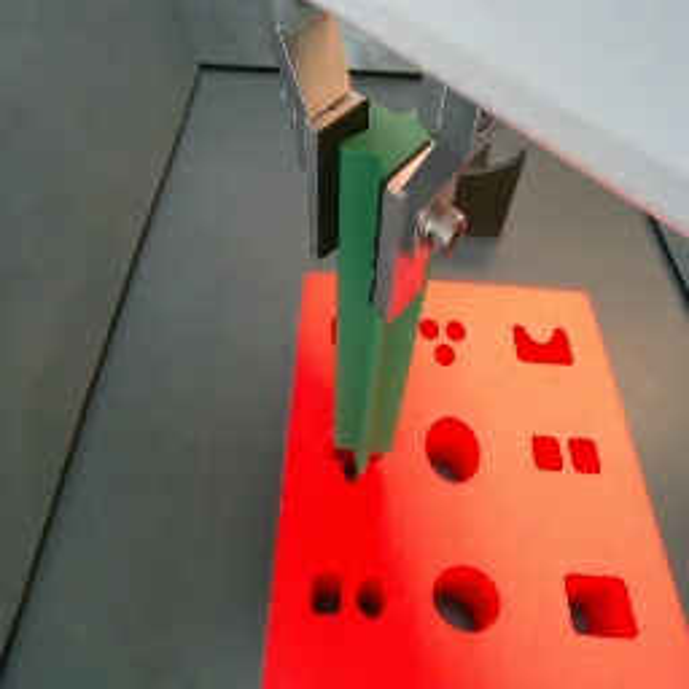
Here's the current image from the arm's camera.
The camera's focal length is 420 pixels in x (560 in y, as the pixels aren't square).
### Estimate the distance between the camera and pixel (418, 173). Answer in millimetres. Reply in plain English.
Pixel (418, 173) is at a depth of 113 mm.

### Identify whichever of pixel (138, 187) and pixel (84, 351) lies farther from the camera. Reply in plain English.
When pixel (138, 187) and pixel (84, 351) are compared by camera distance, the farther is pixel (138, 187).

### What's the camera depth reading for pixel (294, 178) (millimetres)? Reply in plain English.
The camera's distance to pixel (294, 178) comes out to 474 mm.

### Does pixel (421, 550) appear deeper in the image than pixel (332, 60)? Return a boolean.
True

### I want to know how far pixel (74, 63) is from the camera. Answer in millimetres. Reply in plain English.
The scene depth at pixel (74, 63) is 399 mm.

### Can you estimate how far pixel (294, 178) is from pixel (74, 63) (millimetres)? Reply in plain English.
The distance separating pixel (74, 63) and pixel (294, 178) is roughly 226 mm.

